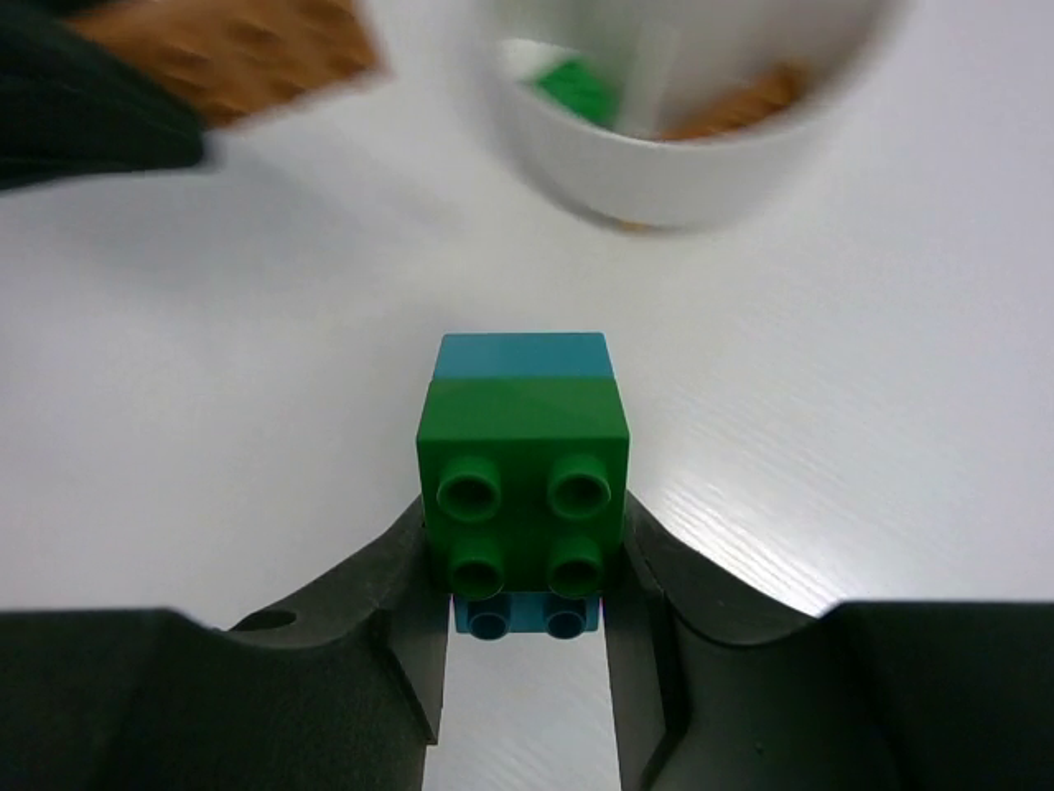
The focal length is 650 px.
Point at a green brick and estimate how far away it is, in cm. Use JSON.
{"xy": [521, 457], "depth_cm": 9.6}
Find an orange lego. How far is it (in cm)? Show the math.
Location: (236, 58)
Endpoints: (129, 63), (379, 63)
Apparent size = 379 - 129 = 250 px
True size ≈ 5.2 cm
Distance = focal length × true size / apparent size = 650 × 5.2 / 250 = 13.5 cm
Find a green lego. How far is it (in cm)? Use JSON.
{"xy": [572, 86], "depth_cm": 28.0}
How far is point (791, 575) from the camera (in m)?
0.276
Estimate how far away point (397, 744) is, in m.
0.081
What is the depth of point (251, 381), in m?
0.312
